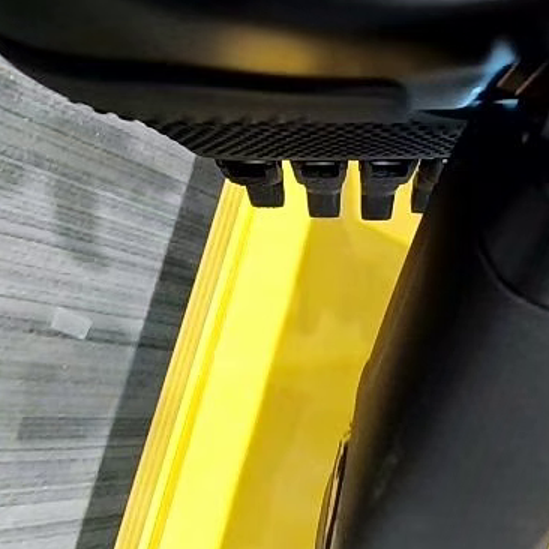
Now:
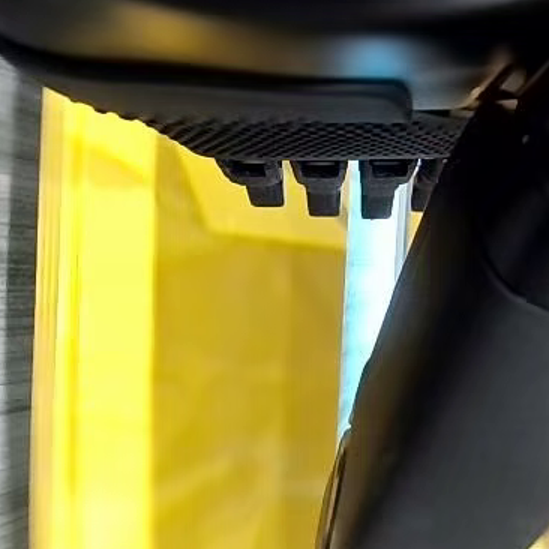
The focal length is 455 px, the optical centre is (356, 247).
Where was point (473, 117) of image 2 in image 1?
on the gripper
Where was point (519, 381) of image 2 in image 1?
on the gripper
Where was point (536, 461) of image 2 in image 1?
on the gripper
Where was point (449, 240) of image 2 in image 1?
on the gripper
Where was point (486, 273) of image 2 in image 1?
on the gripper
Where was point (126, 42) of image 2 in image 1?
on the gripper
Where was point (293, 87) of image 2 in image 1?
on the gripper
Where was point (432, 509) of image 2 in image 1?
on the gripper
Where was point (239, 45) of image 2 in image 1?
on the gripper
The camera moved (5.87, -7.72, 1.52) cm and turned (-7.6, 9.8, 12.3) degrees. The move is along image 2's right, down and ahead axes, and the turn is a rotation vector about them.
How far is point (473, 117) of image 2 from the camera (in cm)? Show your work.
In image 1: it moves with the camera, so can't triangulate
Depth ≈ 7.0 cm
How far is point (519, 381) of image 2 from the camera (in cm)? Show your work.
In image 1: it moves with the camera, so can't triangulate
Depth ≈ 6.8 cm
